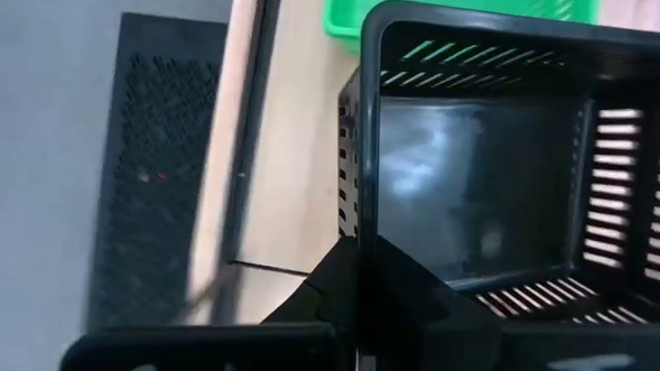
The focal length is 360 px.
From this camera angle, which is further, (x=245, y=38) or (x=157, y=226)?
(x=157, y=226)

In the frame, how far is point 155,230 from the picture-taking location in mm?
583

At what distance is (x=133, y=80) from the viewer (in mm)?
582

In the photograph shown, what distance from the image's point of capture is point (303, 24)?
281 mm

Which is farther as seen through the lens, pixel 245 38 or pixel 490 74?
pixel 245 38

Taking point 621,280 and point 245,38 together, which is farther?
point 245,38

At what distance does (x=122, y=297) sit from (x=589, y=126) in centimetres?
65.6

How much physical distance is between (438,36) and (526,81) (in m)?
0.071

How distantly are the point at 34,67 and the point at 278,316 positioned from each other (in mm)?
1463

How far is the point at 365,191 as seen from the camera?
0.307 ft

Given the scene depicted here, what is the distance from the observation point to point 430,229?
0.169m

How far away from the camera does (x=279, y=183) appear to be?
28.7cm

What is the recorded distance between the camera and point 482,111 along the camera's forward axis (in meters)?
0.172

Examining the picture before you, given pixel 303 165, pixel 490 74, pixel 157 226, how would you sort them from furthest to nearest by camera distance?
pixel 157 226
pixel 303 165
pixel 490 74

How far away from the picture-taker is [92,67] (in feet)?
3.686

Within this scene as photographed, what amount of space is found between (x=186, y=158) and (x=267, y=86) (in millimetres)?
350

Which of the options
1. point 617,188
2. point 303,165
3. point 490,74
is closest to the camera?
point 490,74

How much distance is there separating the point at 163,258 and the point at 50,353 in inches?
36.52

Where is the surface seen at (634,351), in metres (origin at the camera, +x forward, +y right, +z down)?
(0.036, 0.030, 0.016)

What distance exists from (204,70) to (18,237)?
102.4 centimetres

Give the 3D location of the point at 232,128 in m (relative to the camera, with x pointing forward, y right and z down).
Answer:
(0.303, -0.082, -0.048)

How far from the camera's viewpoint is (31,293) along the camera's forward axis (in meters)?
1.127

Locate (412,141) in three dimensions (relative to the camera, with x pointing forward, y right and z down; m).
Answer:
(0.164, 0.037, -0.020)
